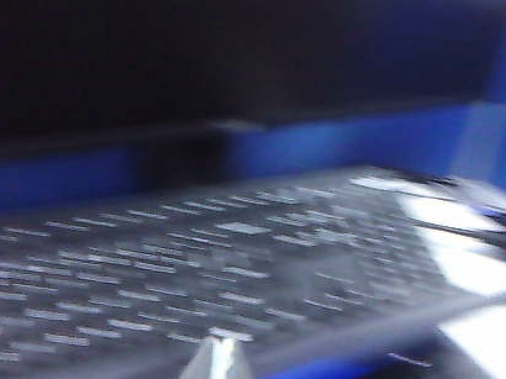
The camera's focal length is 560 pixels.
The horizontal offset in the image from the tool tip to the desktop keyboard at 14,312 is 0.153m left.
Along the gripper's pointing direction, the desktop keyboard at 14,312 lies ahead of the fingertips by 0.179m.
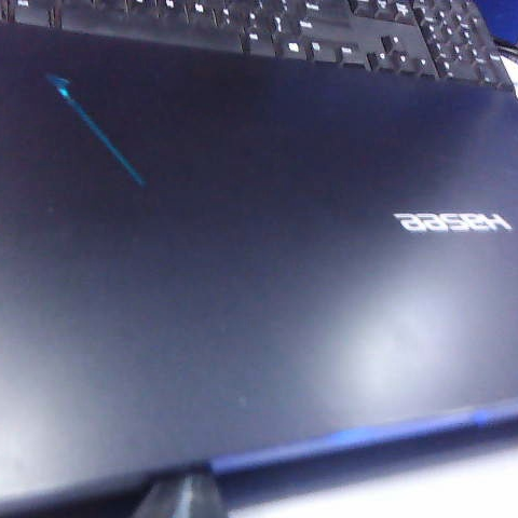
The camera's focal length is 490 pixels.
The horizontal offset in the image from the tool tip to the desktop keyboard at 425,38 is 0.156m right.
Along the gripper's pointing direction, the desktop keyboard lies ahead of the fingertips by 0.365m.
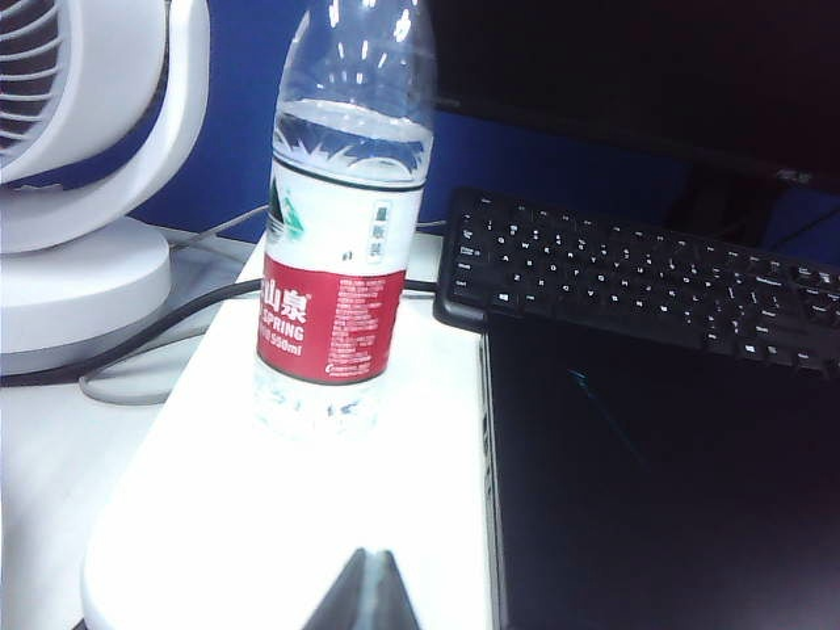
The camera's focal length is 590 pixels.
The horizontal offset in the image from the tool tip to the white fan is 0.214m left.
Along the gripper's pointing direction, the white fan lies ahead of the fingertips by 0.272m.
